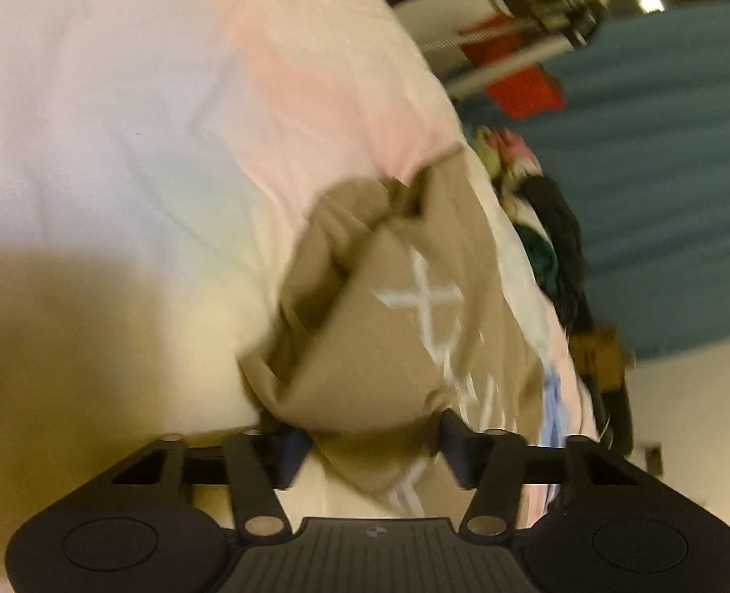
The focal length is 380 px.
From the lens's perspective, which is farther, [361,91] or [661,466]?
[661,466]

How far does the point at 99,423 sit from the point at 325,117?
0.225 metres

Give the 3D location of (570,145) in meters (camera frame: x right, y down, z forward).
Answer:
(0.795, -0.614, 1.253)

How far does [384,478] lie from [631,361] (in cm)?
180.7

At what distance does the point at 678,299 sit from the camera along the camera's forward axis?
4.556 feet

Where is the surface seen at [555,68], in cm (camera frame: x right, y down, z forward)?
(68.8, -86.1, 108.7)

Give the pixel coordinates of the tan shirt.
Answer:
(399, 337)

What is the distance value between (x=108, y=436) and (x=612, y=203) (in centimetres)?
170.7

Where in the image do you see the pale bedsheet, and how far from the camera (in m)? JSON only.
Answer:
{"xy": [119, 148], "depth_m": 0.119}

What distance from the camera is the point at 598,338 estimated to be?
1.527 metres

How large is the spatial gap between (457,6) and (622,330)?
1.692 m

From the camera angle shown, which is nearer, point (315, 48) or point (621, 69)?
point (315, 48)

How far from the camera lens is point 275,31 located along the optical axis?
0.717ft

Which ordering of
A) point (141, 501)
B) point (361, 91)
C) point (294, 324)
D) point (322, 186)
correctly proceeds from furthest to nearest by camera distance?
point (361, 91) > point (322, 186) > point (294, 324) > point (141, 501)

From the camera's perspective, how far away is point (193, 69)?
15.7 cm

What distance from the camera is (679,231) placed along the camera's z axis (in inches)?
48.12

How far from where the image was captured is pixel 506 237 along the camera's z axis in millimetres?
537

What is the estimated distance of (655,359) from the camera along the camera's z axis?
1.630m

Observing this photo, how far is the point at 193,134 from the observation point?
0.496ft
